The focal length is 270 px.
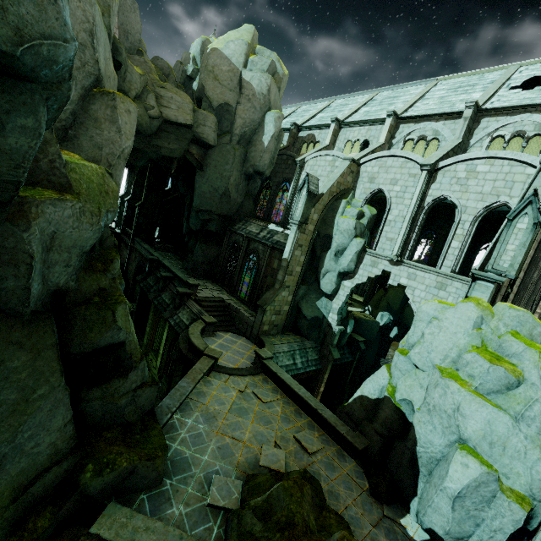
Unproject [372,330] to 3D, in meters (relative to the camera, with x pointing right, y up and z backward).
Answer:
(11.10, -6.58, -29.47)

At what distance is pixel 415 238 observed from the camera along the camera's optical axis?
18094mm

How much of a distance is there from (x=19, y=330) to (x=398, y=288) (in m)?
32.1

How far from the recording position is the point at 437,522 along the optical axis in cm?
873

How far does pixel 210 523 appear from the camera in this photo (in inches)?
317

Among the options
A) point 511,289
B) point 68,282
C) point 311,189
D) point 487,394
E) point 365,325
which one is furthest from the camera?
point 365,325

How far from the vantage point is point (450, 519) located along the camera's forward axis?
27.6ft

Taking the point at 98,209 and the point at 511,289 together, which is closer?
the point at 98,209

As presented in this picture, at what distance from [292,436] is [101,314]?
980 cm

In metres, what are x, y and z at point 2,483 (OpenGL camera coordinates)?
(-6.12, -4.88, -6.18)

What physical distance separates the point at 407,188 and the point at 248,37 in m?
20.4

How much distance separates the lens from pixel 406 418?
1189 centimetres

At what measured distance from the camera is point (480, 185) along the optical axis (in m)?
15.7

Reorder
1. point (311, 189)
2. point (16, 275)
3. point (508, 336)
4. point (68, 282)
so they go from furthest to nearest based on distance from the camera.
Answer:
1. point (311, 189)
2. point (508, 336)
3. point (68, 282)
4. point (16, 275)

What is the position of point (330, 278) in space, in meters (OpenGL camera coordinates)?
(4.78, -0.64, -21.39)

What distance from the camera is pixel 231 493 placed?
351 inches

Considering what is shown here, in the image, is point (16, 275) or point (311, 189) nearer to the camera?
point (16, 275)

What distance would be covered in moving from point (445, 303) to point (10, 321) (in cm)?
1508

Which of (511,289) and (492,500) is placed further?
(511,289)

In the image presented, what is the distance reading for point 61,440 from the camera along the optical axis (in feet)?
24.1

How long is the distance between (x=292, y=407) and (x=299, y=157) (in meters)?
21.5

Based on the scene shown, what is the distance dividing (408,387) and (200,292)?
681 inches

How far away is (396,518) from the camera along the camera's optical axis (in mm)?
9938
